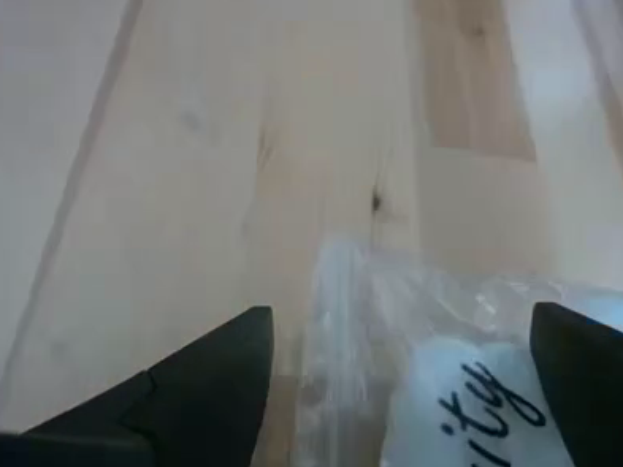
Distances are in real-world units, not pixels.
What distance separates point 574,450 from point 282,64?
0.133 meters

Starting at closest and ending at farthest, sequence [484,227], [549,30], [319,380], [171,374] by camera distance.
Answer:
[171,374] < [319,380] < [484,227] < [549,30]

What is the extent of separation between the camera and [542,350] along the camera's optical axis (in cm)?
9.8

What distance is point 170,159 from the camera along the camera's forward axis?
13.9cm

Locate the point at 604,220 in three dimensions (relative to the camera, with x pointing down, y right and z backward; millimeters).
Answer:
(-4, 96, -158)

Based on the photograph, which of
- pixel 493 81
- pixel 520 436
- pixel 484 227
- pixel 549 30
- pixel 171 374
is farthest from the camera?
pixel 549 30

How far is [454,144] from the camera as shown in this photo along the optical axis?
0.161 metres

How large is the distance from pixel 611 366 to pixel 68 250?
0.372ft

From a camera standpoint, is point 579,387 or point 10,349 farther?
point 10,349

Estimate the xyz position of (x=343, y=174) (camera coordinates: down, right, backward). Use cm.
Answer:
(-1.7, 0.9, -14.7)

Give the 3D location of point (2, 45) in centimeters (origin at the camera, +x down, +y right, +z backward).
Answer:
(-5.1, -8.3, -14.7)

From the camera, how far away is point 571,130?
6.93 inches

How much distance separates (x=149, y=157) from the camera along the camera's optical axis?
0.139m

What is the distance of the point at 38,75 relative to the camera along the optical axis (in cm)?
14.4

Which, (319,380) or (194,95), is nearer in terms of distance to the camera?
(319,380)

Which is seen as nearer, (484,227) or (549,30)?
(484,227)

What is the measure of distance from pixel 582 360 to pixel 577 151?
0.113 meters

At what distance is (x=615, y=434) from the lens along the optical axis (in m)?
0.074

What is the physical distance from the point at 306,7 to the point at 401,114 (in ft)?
0.175

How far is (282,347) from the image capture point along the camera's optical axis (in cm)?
12.0

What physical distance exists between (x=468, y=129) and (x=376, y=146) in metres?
0.035

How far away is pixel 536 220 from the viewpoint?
6.01 inches
